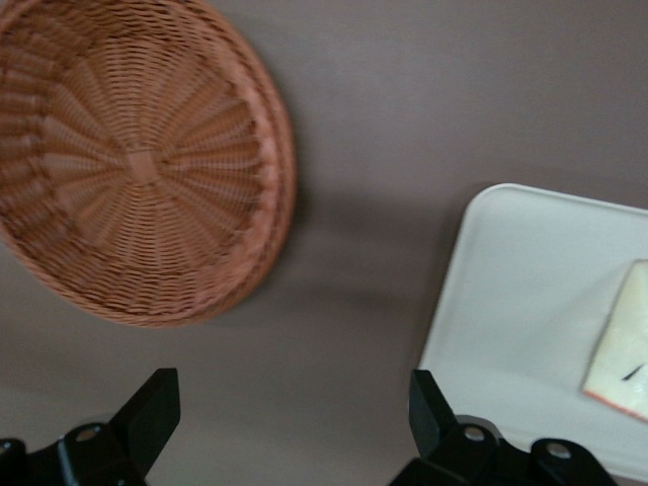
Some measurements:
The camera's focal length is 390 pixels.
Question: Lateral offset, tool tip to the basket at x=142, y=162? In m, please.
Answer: Left: 0.160 m.

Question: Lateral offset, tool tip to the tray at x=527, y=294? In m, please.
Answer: Right: 0.203 m.

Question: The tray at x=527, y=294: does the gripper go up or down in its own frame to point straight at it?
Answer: Down.

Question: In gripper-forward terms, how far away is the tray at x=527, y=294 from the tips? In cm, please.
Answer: 20.4 cm.

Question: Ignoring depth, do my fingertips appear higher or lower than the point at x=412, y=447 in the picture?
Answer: Higher.

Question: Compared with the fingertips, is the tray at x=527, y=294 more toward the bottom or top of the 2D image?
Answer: Top.

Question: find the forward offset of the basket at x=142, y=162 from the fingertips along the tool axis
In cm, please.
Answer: 22.3 cm.

